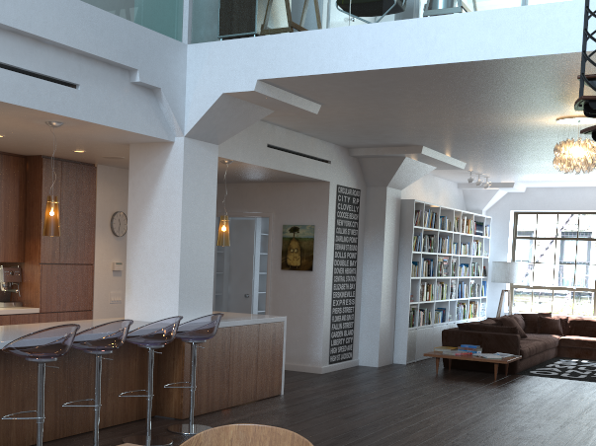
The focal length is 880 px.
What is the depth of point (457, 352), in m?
11.92
